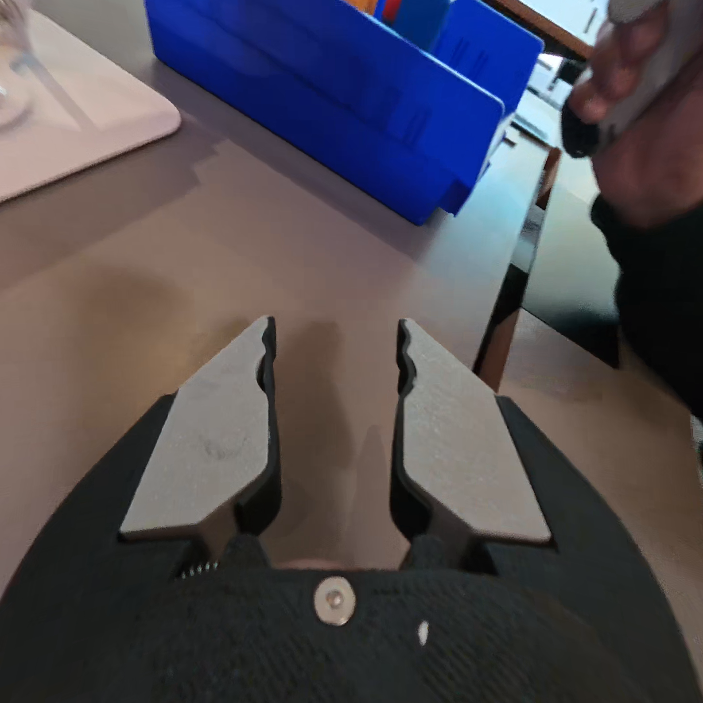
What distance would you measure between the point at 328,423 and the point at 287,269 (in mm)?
103

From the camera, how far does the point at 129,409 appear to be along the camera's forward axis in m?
0.153

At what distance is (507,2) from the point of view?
1.258 metres

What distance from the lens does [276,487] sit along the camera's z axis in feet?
0.250

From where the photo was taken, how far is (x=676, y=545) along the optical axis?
222 millimetres

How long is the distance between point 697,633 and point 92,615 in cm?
28.7

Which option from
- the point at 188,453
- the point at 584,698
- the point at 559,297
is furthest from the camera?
the point at 559,297

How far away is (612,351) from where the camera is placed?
0.998 ft

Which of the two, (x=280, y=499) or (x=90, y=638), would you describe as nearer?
(x=90, y=638)

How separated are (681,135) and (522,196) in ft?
0.656

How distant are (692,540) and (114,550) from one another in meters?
0.313

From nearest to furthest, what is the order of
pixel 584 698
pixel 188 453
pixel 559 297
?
pixel 584 698
pixel 188 453
pixel 559 297

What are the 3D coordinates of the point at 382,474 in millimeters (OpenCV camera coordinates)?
(15, 62, 180)

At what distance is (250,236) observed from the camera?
230 mm

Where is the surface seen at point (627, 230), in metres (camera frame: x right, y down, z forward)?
(0.198, -0.088, 0.266)

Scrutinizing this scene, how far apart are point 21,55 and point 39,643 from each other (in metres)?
0.349

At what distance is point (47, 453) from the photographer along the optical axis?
0.135m

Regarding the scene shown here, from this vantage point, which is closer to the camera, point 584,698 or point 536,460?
point 584,698

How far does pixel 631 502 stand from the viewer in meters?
0.227

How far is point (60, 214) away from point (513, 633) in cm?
25.6

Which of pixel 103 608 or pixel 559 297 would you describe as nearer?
pixel 103 608

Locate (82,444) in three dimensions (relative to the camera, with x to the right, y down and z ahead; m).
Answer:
(-0.110, 0.038, 0.141)

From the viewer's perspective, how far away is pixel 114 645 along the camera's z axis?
1.74 inches
